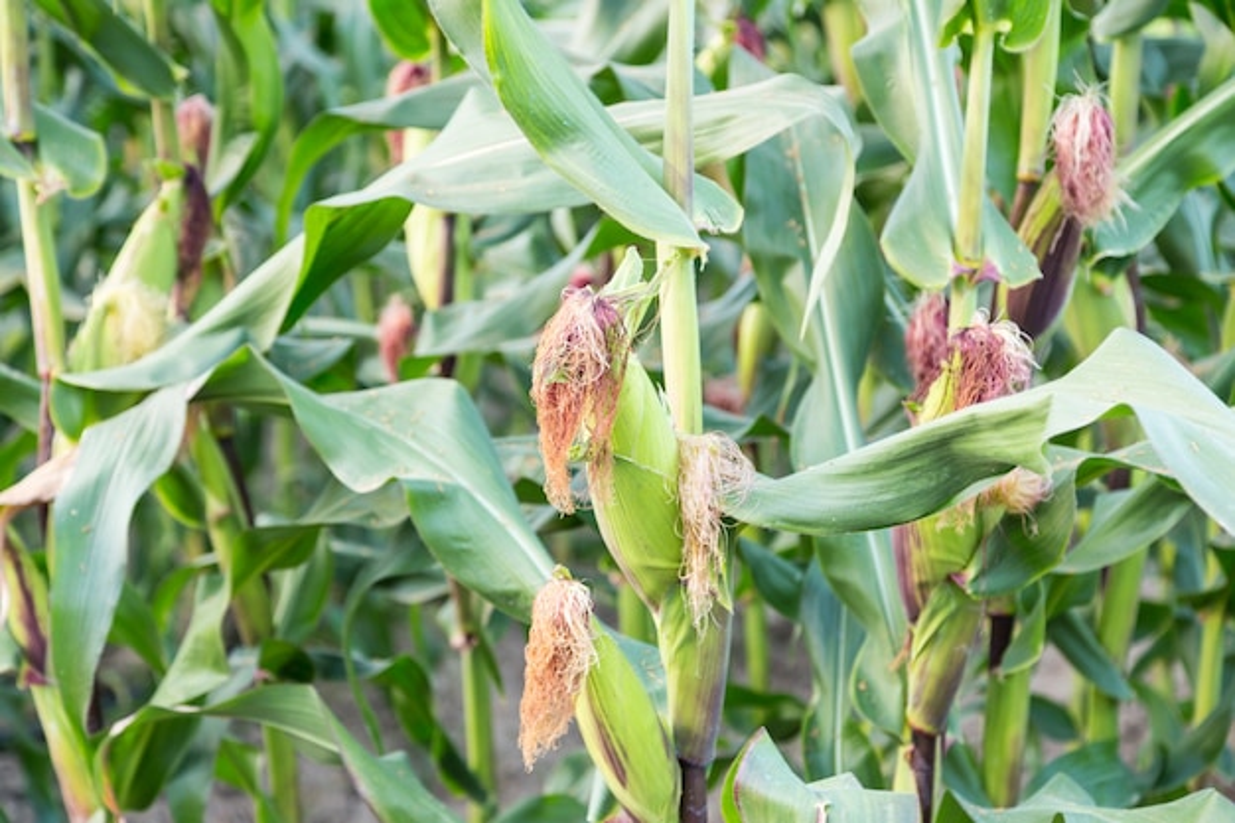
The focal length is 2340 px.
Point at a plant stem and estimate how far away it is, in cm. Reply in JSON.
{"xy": [975, 150], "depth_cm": 166.4}
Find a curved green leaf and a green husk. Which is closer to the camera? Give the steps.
Curved green leaf: at (103, 531), depth: about 184.6 cm
Green husk: at (642, 490), depth: about 147.5 cm
Depths: 147.5 < 184.6
Closer to the camera: green husk
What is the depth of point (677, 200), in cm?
148.8
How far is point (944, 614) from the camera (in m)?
1.723
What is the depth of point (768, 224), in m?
1.972
